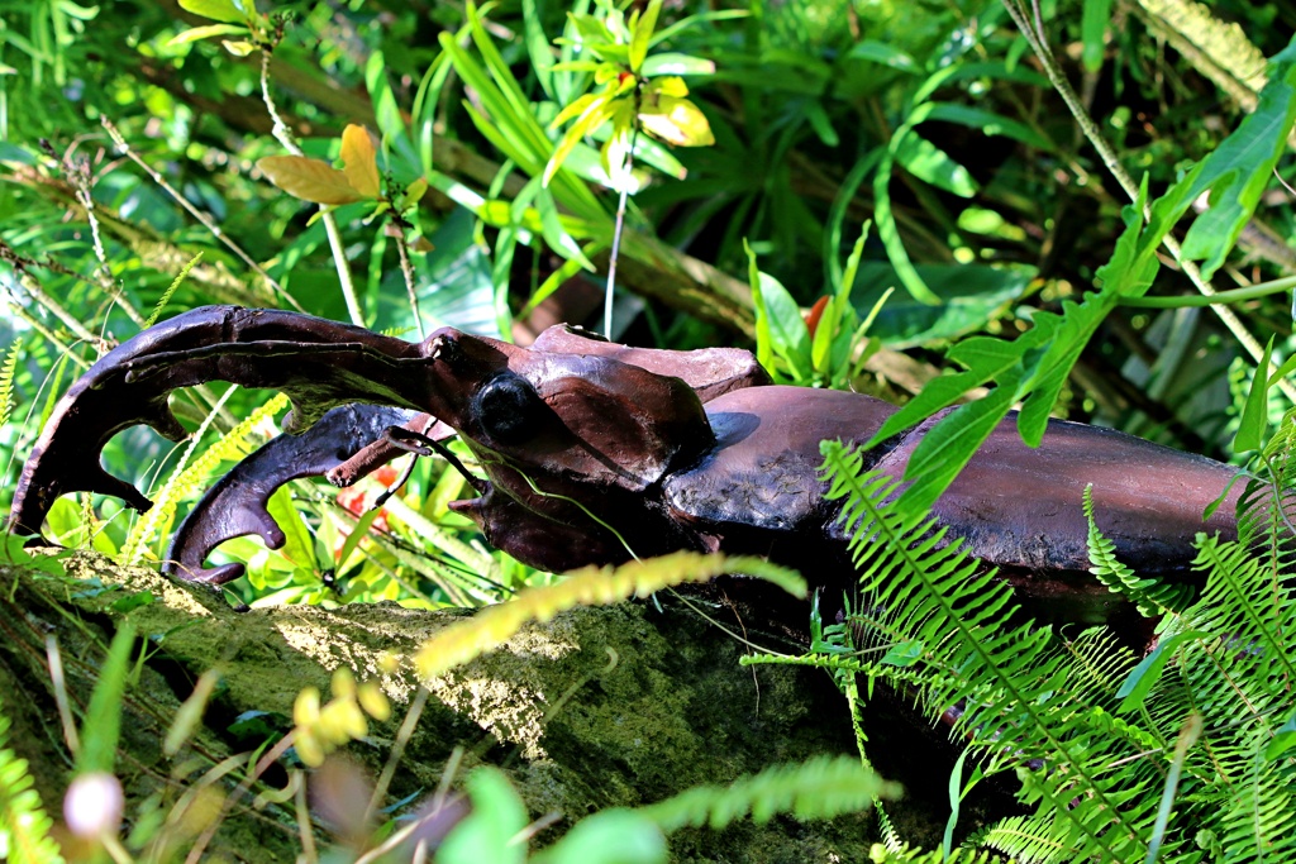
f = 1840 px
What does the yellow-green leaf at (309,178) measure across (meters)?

0.048 meters

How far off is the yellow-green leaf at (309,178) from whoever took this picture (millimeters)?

2076 millimeters

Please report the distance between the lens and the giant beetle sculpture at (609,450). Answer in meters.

1.807 meters

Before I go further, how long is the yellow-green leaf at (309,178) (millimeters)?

129 millimeters

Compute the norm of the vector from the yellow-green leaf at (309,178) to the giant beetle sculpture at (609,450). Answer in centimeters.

53.2 centimeters

